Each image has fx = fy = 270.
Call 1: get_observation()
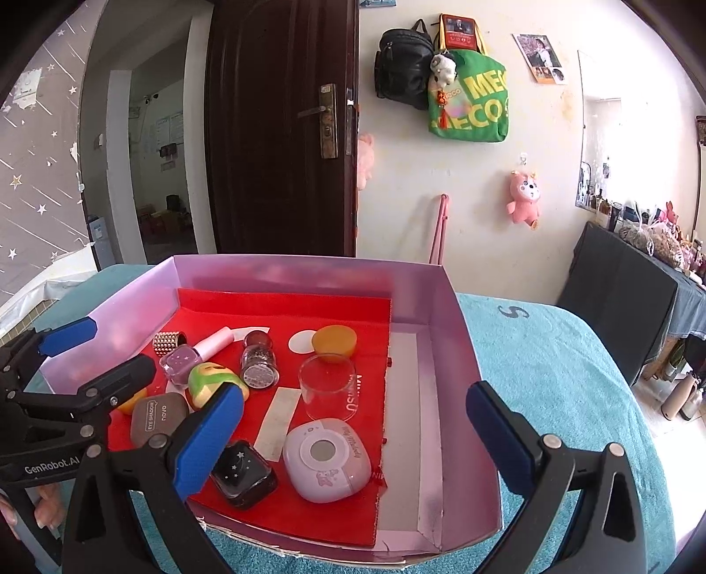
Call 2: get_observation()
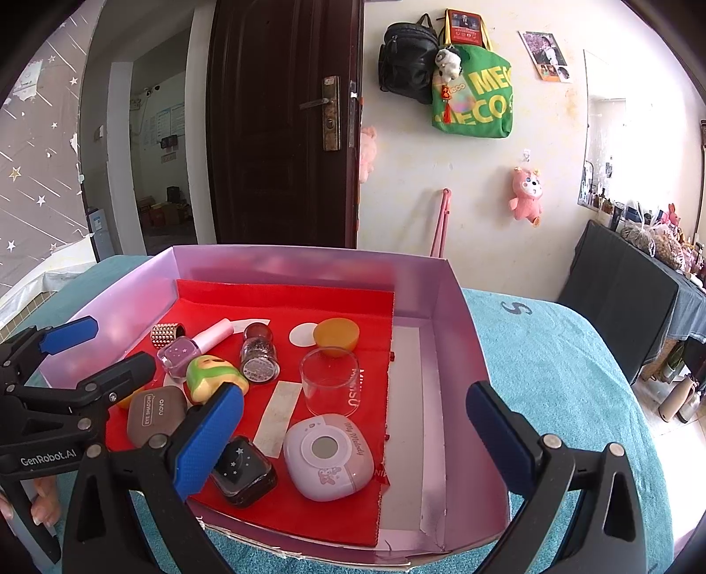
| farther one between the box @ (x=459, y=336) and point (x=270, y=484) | the box @ (x=459, y=336) |
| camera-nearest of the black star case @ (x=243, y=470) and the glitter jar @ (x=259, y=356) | the black star case |
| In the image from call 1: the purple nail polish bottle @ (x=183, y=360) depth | 19.5 cm |
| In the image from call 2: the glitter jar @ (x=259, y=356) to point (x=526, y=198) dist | 116.9 cm |
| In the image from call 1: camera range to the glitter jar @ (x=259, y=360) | 19.1 cm |
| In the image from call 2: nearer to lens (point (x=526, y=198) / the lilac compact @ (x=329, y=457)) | the lilac compact @ (x=329, y=457) |
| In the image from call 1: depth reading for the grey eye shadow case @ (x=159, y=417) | 14.2 cm |
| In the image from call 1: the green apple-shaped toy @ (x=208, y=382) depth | 15.9 cm |
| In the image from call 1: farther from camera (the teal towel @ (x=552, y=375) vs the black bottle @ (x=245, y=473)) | the teal towel |
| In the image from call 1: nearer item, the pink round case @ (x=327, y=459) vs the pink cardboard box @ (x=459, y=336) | the pink round case |
